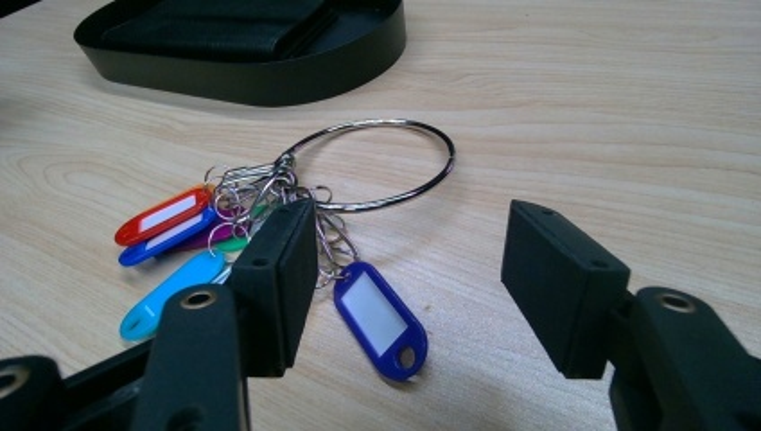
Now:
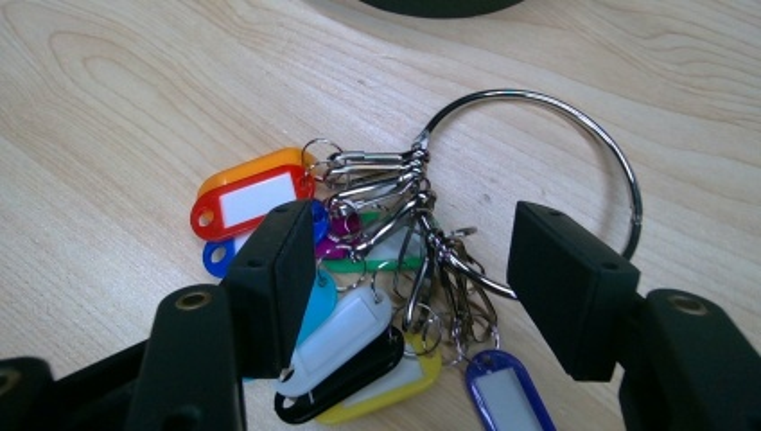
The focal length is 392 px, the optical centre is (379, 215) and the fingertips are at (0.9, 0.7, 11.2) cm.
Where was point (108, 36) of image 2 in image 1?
[85, 159]
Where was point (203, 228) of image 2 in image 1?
[124, 238]
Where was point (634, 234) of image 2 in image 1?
[449, 163]
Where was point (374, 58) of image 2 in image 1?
[266, 130]
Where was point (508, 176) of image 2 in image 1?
[364, 168]
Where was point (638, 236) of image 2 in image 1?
[451, 163]
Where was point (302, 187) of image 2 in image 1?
[202, 200]
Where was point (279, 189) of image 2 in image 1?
[185, 205]
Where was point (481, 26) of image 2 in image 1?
[339, 99]
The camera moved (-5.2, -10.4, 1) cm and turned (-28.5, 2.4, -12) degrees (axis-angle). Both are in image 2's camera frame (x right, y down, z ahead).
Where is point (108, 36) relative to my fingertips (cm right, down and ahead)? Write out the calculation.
Match in image 1: (85, 159)
Lens distortion: small
Corrected for the turn = (85, 159) rotated by (28.5, -2.4, 12) degrees = (14, -176)
Parallax in y = -176 − 36 = -212 px
Pixels from centre = -176 − 215 = -391 px
Depth = (focal length × move down − pixels from centre × move ahead) ÷ parallax = (392 × (-10.4) − (-391) × 1) ÷ (-212) = (-4076.8 − (-391)) ÷ (-212) = -3685.8 ÷ (-212) = 17.4 cm
Right of the camera ≈ -12.2 cm
Down from the camera ≈ -8.0 cm
From the fingertips = (right, down, depth) − fingertips = (-12.2, -8.0, 17.4) − (0.9, 0.7, 11.2) = (-13.1, -8.7, 6.2) cm
Between the fingers? no
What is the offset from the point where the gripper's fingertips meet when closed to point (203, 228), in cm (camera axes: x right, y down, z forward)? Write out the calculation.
Match in image 1: (124, 238)
Lens distortion: small
Corrected for the turn = (124, 238) rotated by (28.5, -2.4, 12) degrees = (84, -40)
Parallax in y = -40 − 228 = -268 px
Pixels from centre = -40 − 215 = -255 px
Depth = (focal length × move down − pixels from centre × move ahead) ÷ parallax = (392 × (-10.4) − (-255) × 1) ÷ (-268) = (-4076.8 − (-255)) ÷ (-268) = -3821.8 ÷ (-268) = 14.3 cm
Right of the camera = (x − centre x) × depth ÷ focal length = (203 − 379) × 14.3 ÷ 392 = -6.4 cm
Down from the camera = (y − centre y) × depth ÷ focal length = (228 − 215) × 14.3 ÷ 392 = 0.5 cm
From the fingertips = (right, down, depth) − fingertips = (-6.4, 0.5, 14.3) − (0.9, 0.7, 11.2) = (-7.3, -0.2, 3.1) cm
Between the fingers? no
